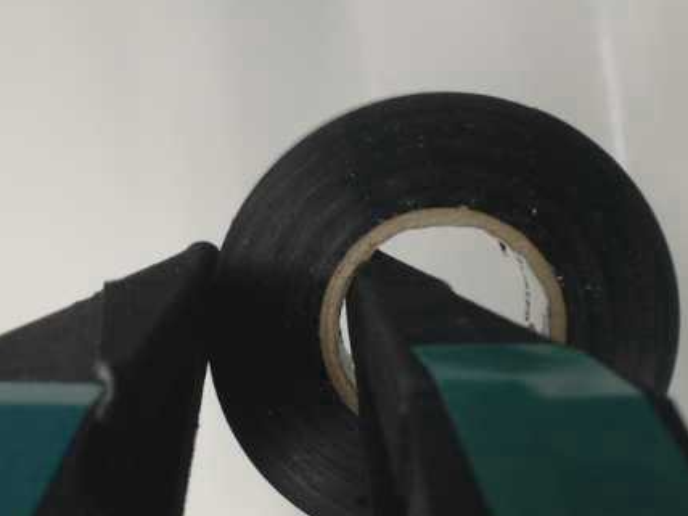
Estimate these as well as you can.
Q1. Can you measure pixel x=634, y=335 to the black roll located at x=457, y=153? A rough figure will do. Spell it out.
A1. Thirty-eight millimetres.

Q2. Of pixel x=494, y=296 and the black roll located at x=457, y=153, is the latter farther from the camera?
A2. No.

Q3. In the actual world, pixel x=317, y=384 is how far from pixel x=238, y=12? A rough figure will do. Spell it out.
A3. One hundred eighteen millimetres.

